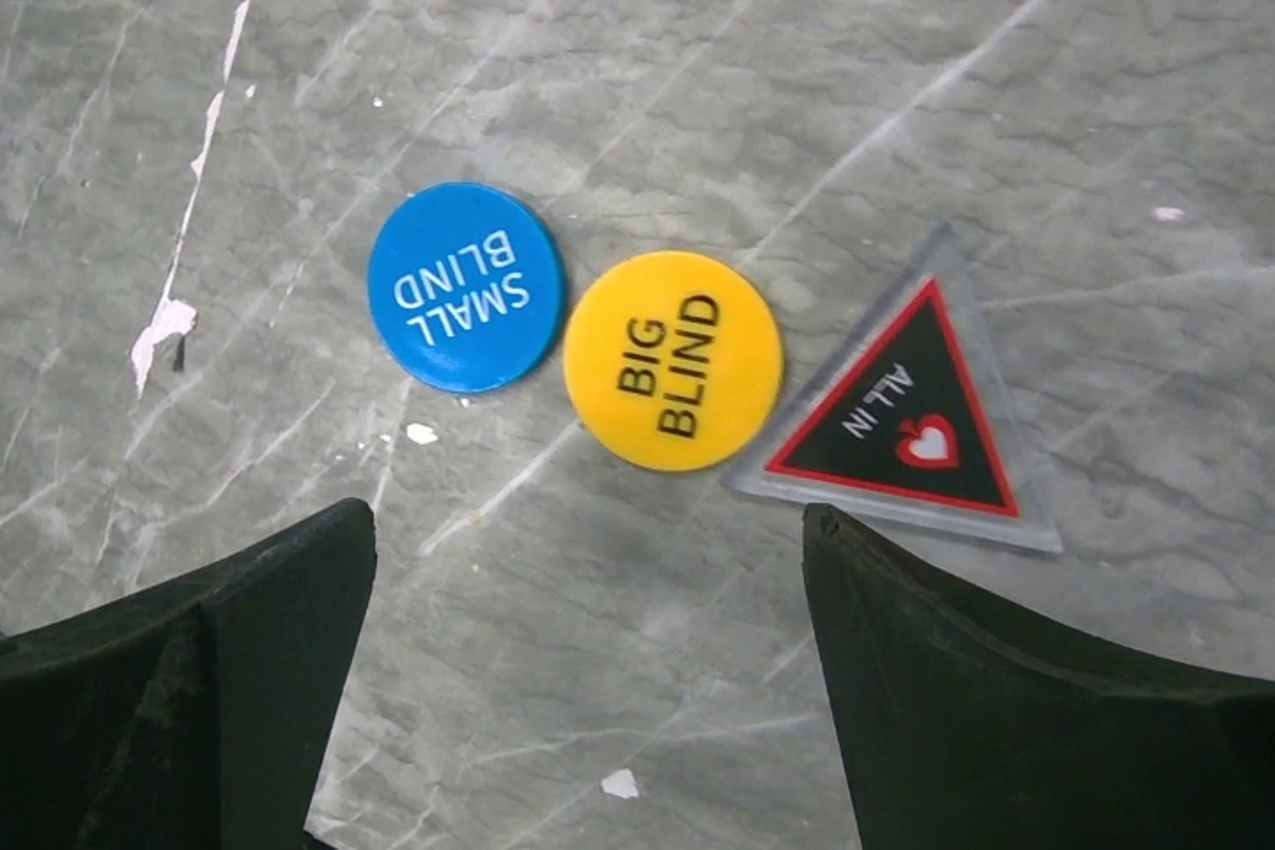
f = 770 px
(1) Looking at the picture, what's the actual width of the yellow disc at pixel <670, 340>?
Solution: 5.0 centimetres
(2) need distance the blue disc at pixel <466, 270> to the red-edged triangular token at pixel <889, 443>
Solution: 10.3 centimetres
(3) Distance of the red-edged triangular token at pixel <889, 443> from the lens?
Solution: 16.2 centimetres
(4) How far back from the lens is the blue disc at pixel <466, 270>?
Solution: 18.1 centimetres
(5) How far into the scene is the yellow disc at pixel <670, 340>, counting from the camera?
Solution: 17.3 centimetres
